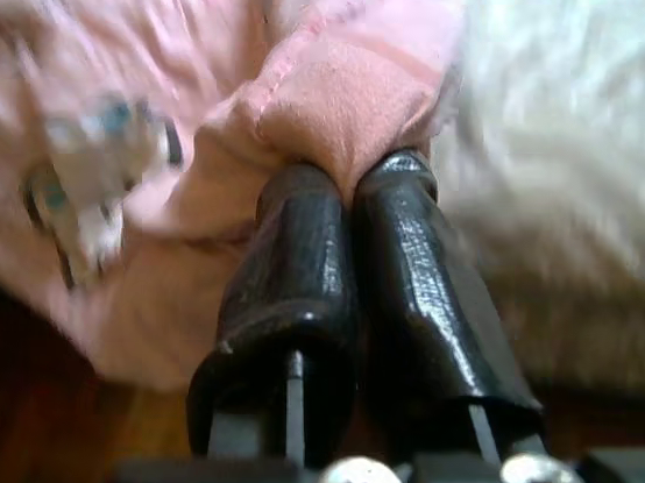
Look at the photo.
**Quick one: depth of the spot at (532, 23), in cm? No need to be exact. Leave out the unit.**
50

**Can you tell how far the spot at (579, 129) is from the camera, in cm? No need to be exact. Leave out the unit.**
44

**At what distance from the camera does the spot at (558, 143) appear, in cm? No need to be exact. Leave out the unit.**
43

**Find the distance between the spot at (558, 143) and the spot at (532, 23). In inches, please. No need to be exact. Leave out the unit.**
6

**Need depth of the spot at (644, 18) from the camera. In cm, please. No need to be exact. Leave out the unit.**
52

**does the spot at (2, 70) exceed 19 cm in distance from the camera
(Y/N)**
Y

